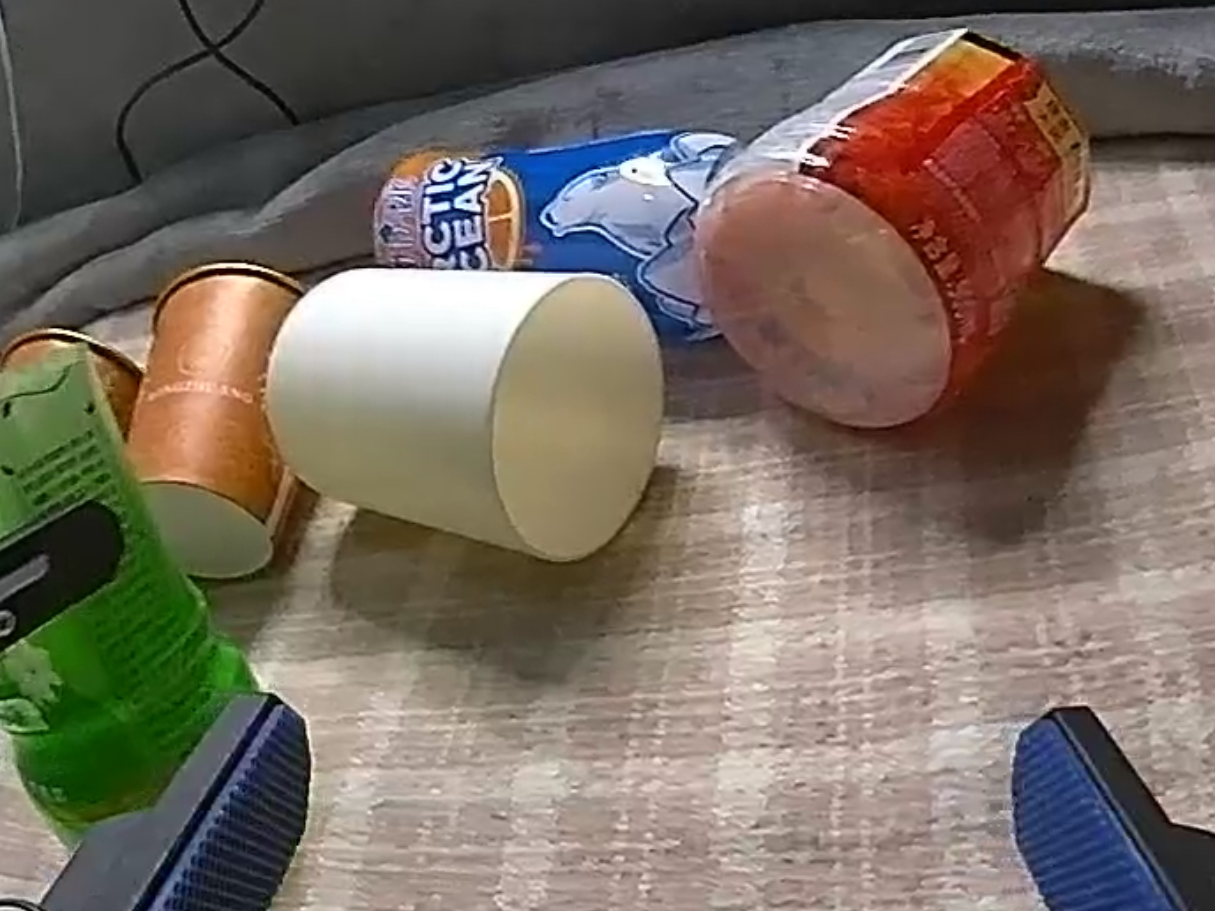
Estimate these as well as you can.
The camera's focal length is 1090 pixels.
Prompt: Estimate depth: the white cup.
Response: 9.8in

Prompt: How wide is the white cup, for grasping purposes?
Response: 2.5in

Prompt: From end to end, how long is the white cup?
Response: 4.3in

